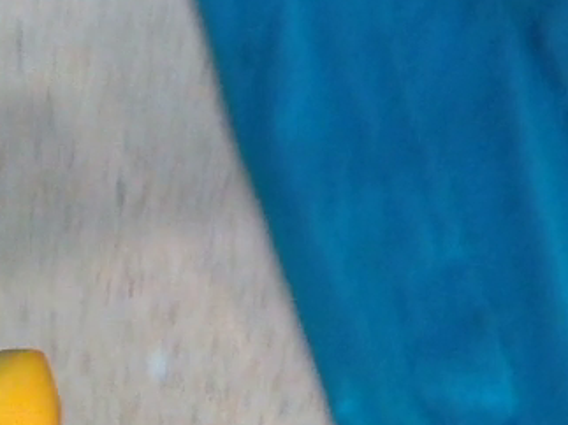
[INFO] sensor-to-point at (284, 125) distance: 30 centimeters
[INFO] the point at (2, 109) ↔ the point at (222, 243) distance: 11 centimeters
[INFO] the point at (64, 180) to the point at (280, 164) dist: 9 centimeters
[INFO] measured distance the point at (284, 125) to the point at (148, 160): 6 centimeters
[INFO] the point at (2, 109) observed depth: 29 centimeters
[INFO] the point at (280, 164) distance to camera: 29 centimeters
[INFO] the point at (222, 243) depth estimate: 29 centimeters
[INFO] depth at the point at (16, 267): 28 centimeters
